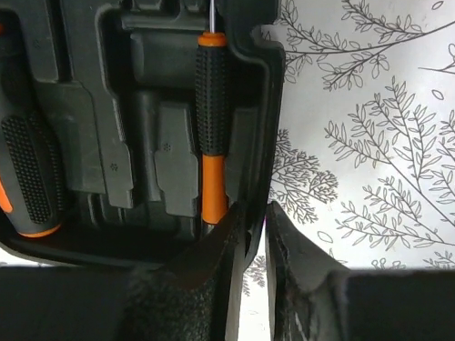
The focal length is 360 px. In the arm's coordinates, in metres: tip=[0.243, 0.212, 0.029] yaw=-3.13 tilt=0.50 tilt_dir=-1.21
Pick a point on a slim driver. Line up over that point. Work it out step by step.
Slim driver: pixel (211, 124)
Spot straight below the gripper: (255, 209)
Error right in the image ≈ -0.016 m
Error up in the image ≈ 0.038 m
Image right, in the arm's axes = (cos(yaw), sin(yaw)) = (cos(-3.13), sin(-3.13)) = (-1.000, -0.012)
Image up, in the arm's axes = (-sin(yaw), cos(yaw)) = (0.012, -1.000)
Move = error right · image right + error up · image up = -0.016 · (-1.000, -0.012) + 0.038 · (0.012, -1.000) = (0.016, -0.038) m
Goal = tip + move = (0.243, 0.212) + (0.016, -0.038) = (0.259, 0.174) m
Distance to move = √(0.016² + (-0.038)²) = 0.041 m
Already lined up (within 0.02 m)? 0.041 ≥ 0.02, so no
